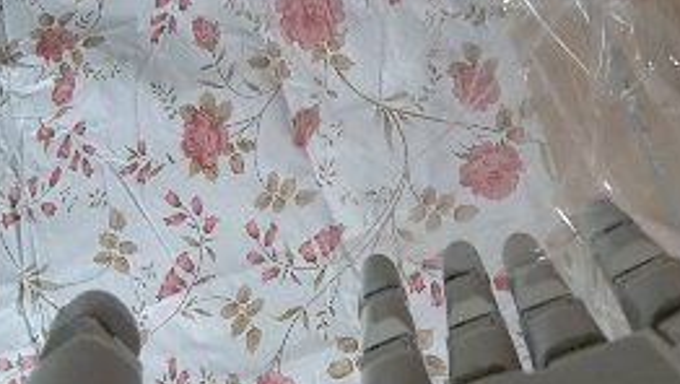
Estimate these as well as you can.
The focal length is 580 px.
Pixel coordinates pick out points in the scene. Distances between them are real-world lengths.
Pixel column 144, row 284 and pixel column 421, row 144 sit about 35.1 cm from each other.
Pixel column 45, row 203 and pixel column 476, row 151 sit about 51.8 cm from each other.
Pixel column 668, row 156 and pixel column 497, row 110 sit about 35.0 cm from each other.
